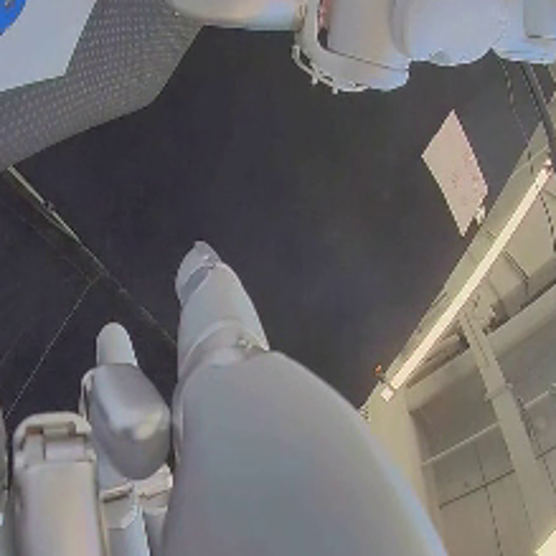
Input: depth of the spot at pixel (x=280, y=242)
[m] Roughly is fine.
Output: The spot at pixel (x=280, y=242) is at a depth of 1.09 m.
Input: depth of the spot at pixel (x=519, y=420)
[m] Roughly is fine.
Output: The spot at pixel (x=519, y=420) is at a depth of 1.99 m.
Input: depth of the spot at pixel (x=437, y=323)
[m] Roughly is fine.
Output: The spot at pixel (x=437, y=323) is at a depth of 2.46 m.
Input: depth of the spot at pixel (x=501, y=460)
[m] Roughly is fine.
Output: The spot at pixel (x=501, y=460) is at a depth of 2.34 m.
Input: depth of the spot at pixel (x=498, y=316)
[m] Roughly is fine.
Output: The spot at pixel (x=498, y=316) is at a depth of 2.86 m.
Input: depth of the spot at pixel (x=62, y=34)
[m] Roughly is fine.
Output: The spot at pixel (x=62, y=34) is at a depth of 0.28 m.
